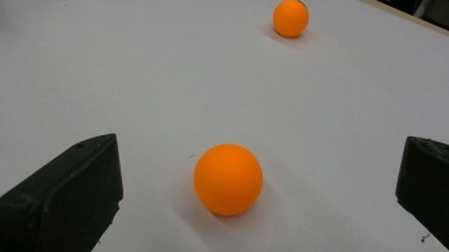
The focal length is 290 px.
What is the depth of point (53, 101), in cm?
21.4
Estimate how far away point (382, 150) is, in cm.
22.1
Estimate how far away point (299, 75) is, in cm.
27.5
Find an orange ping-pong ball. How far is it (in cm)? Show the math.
Pixel: (227, 169)
Edges: (227, 143), (227, 214)
Size in pixels = 214 - 143 = 71 px
Real size ≈ 3.8 cm
Depth = focal length · real size / size in pixels = 290 · 3.8 / 71 = 15.5 cm
